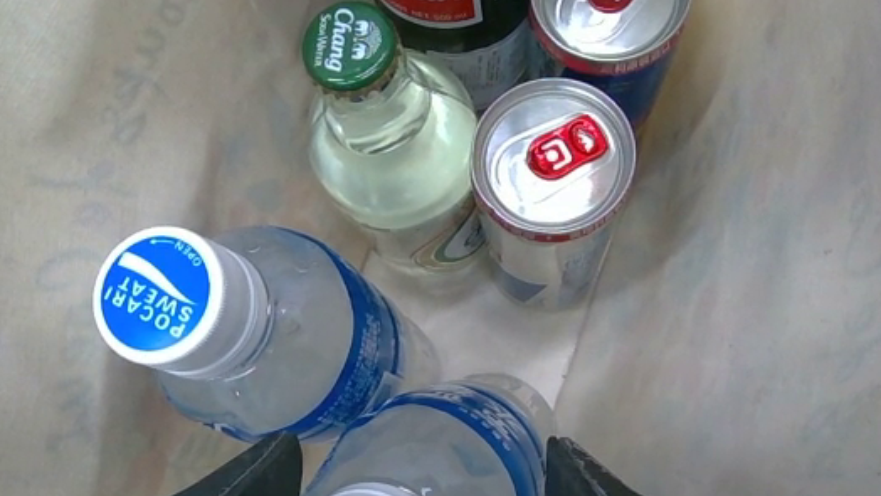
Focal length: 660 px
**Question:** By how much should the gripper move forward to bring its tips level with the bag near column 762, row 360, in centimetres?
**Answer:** 3.9 centimetres

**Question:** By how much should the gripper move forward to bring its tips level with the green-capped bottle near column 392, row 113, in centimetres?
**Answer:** 10.2 centimetres

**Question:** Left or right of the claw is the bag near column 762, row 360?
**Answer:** right

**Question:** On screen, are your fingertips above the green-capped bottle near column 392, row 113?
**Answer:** no

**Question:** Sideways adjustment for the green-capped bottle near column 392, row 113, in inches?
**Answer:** left: 0.4 inches

